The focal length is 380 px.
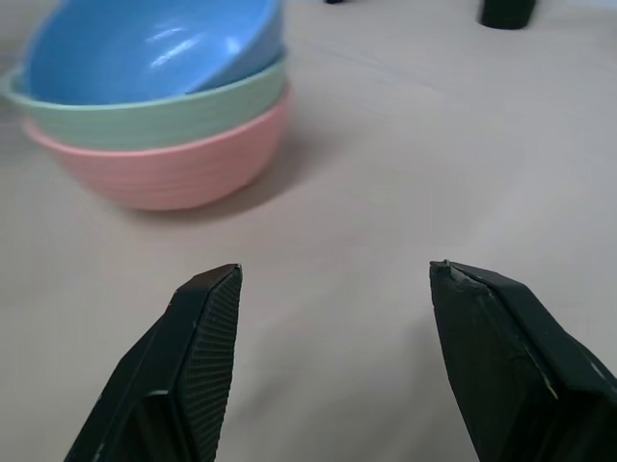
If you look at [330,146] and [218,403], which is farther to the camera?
[330,146]

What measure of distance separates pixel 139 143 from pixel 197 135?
0.081 ft

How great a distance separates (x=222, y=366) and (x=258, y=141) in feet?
0.437

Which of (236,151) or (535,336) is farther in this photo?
(236,151)

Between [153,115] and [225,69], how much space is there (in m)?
0.036

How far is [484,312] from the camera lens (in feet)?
0.229

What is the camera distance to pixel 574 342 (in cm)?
6.1

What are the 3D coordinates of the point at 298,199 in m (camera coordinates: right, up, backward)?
(-0.003, 0.019, -0.228)

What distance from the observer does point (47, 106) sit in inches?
6.20

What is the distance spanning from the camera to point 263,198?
9.03 inches

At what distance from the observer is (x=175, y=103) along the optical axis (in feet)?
0.504

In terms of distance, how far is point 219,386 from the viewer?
75 millimetres

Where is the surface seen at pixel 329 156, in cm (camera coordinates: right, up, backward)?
(1.7, 5.1, -25.9)

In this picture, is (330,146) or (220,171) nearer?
(220,171)

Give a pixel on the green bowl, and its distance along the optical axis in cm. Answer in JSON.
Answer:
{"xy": [163, 114], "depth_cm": 15.5}

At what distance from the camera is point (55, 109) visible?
0.514 ft

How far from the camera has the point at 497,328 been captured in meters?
0.066

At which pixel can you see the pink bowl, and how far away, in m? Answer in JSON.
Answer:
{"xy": [183, 163], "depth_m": 0.173}
